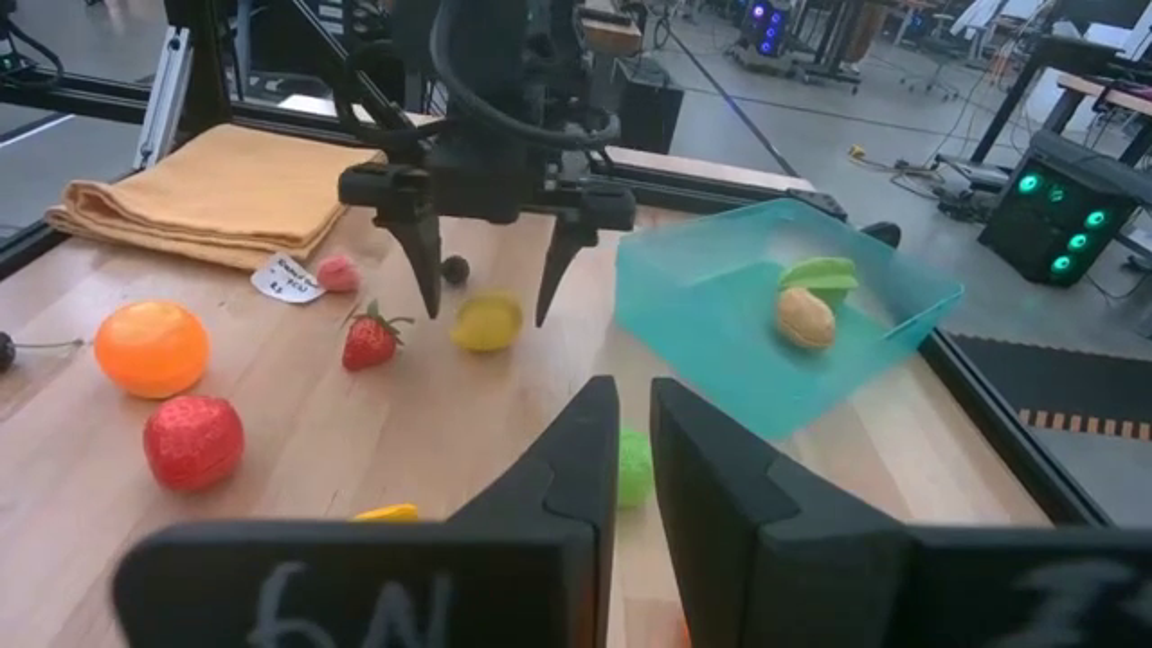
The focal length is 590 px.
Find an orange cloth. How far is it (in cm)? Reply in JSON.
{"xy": [234, 200], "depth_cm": 49.9}
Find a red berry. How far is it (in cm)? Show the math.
Location: (193, 429)
Edge pixels: (194, 396), (194, 488)
Apparent span = 488 − 396 = 92 px
Real span ≈ 4.4 cm
Distance = focal length × real span ÷ apparent span = 590 × 4.4 ÷ 92 = 28.2 cm
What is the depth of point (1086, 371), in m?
2.087
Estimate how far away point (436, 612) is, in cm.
3.5
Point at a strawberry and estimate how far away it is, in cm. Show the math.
Location: (373, 335)
Edge pixels: (349, 329), (394, 352)
Apparent span = √((394 − 349)² + (352 − 329)²) = 51 px
Real span ≈ 3.2 cm
Distance = focal length × real span ÷ apparent span = 590 × 3.2 ÷ 51 = 37.0 cm
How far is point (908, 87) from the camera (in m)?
4.539
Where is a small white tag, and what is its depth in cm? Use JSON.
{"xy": [281, 279], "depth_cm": 44.1}
